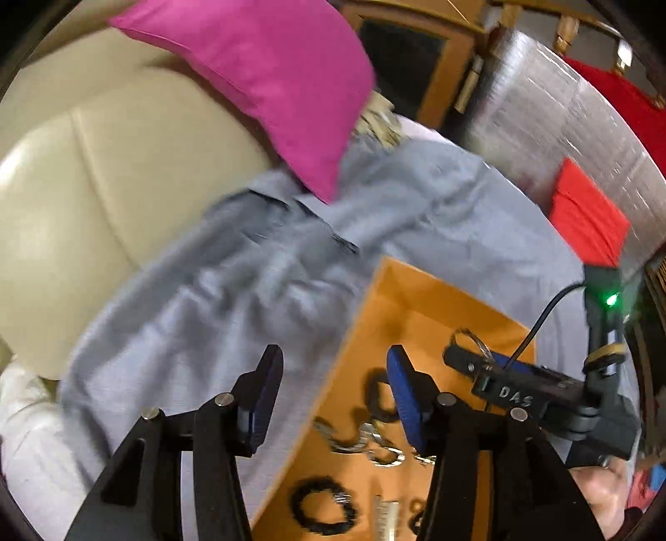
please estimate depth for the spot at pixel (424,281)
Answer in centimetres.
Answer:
23.9cm
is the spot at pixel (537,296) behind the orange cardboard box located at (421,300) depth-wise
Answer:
yes
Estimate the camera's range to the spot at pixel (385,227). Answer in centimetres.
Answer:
34.7cm
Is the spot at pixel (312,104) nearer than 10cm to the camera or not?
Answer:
no
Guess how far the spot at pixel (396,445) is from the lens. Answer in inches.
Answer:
7.5in
